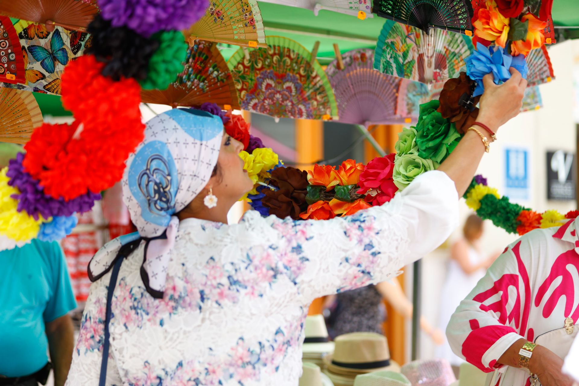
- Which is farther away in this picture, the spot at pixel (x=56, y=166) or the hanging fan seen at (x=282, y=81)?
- the hanging fan seen at (x=282, y=81)
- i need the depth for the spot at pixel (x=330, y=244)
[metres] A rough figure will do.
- 1.24 m
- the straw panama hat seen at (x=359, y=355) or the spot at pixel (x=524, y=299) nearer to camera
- the spot at pixel (x=524, y=299)
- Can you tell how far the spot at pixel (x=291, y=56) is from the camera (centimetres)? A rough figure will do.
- 193 cm
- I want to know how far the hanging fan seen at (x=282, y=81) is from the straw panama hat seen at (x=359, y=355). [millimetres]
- 756 mm
